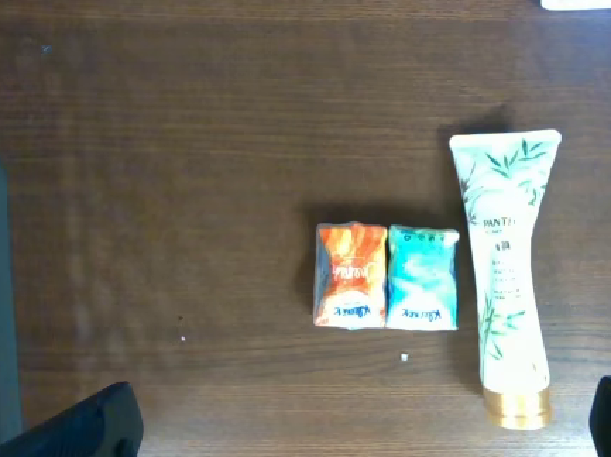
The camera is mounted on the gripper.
the orange packet depth along approach from the gripper tips = 21.8 centimetres
the tube at 504,160 lateral offset from jaws = right: 9.5 centimetres
sideways alignment to the orange packet = left: 1.3 centimetres
